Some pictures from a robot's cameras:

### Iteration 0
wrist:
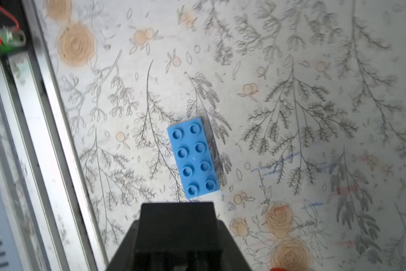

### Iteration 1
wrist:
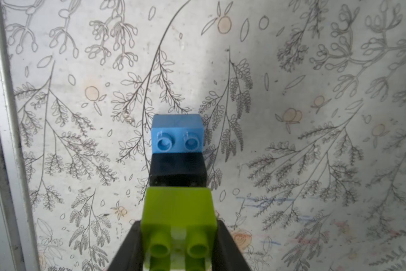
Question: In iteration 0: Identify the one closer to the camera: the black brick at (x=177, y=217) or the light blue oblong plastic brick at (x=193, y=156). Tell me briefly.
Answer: The black brick, by the look of it.

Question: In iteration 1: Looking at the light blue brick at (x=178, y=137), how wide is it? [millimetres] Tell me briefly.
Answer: I'd say 32mm.

